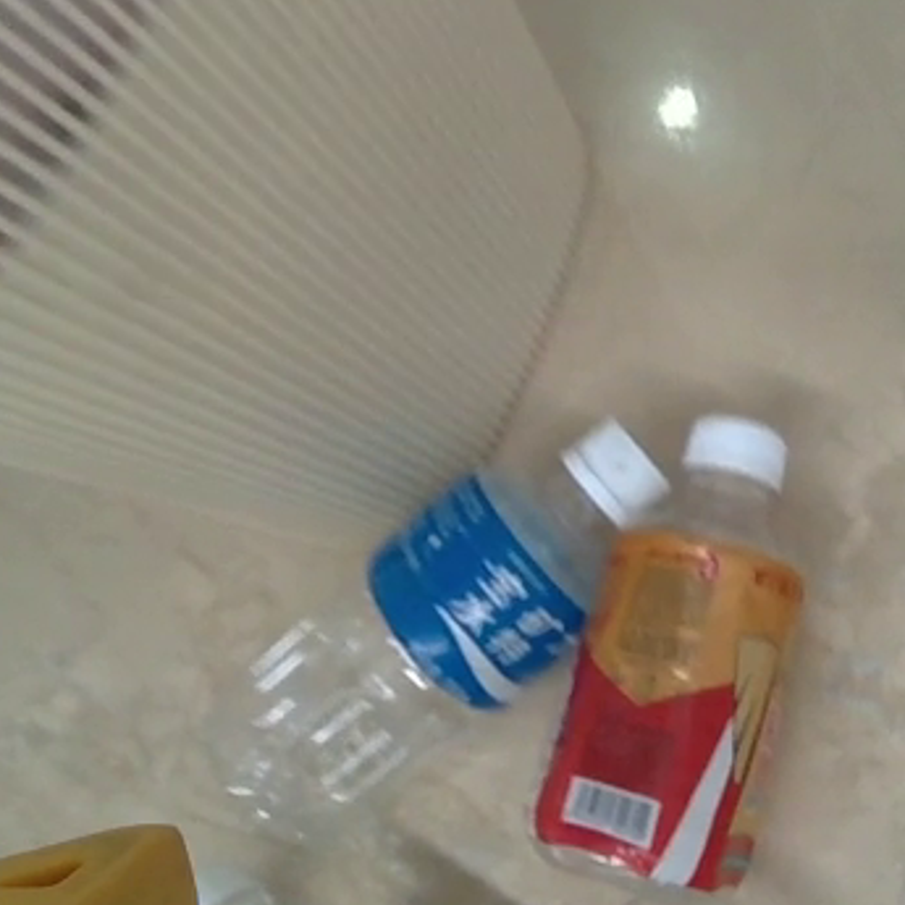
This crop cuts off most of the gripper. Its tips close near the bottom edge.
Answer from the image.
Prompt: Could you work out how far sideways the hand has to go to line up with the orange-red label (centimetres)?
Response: right 1.6 centimetres

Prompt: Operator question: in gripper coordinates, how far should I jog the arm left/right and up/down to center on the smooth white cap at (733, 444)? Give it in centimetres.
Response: right 3.9 centimetres, down 4.8 centimetres

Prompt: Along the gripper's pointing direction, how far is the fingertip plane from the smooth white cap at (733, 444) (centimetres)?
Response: 20.9 centimetres

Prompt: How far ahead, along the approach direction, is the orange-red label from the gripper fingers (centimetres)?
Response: 14.0 centimetres

